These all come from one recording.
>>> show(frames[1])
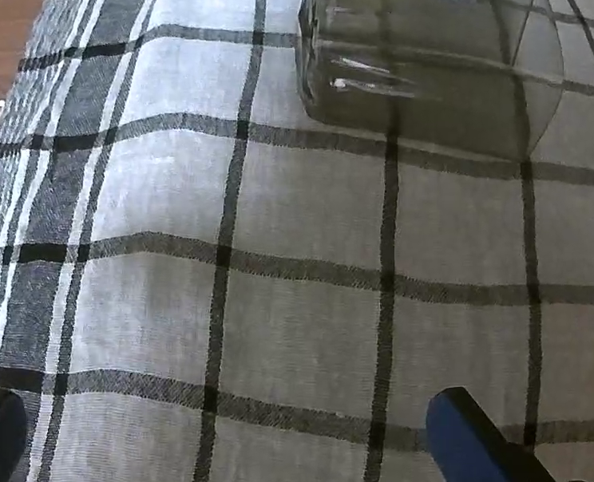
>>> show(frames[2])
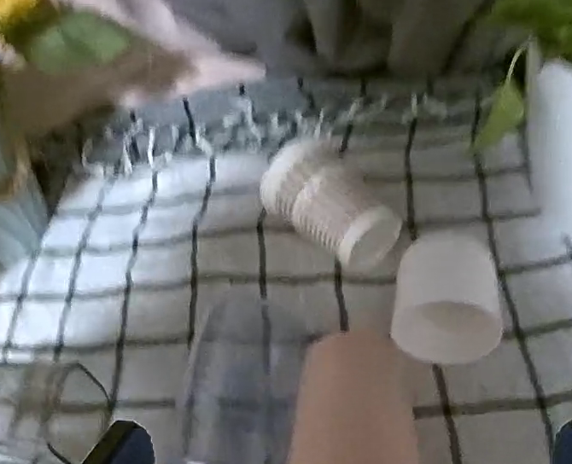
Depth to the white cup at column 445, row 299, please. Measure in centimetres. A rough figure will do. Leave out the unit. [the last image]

28

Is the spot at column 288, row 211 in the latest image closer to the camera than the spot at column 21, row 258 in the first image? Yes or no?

no

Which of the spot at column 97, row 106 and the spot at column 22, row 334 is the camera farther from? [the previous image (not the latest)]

spot at column 97, row 106

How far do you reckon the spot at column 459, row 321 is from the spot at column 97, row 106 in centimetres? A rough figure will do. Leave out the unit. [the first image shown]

18

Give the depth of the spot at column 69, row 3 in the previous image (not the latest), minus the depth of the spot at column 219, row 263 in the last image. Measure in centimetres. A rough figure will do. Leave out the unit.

-19

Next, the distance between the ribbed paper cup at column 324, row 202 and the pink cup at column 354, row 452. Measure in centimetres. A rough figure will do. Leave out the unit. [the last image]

19

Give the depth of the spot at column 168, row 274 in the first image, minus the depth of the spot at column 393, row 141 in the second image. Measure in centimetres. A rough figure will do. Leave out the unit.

-31

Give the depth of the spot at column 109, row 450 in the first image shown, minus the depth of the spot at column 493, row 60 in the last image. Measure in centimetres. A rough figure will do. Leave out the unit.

-31

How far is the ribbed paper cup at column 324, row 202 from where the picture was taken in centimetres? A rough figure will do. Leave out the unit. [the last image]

37

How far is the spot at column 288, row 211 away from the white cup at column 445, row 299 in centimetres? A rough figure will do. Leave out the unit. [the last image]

15

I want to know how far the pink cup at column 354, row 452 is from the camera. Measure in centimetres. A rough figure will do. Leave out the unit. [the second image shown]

23

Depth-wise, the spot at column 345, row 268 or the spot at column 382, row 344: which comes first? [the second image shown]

spot at column 382, row 344

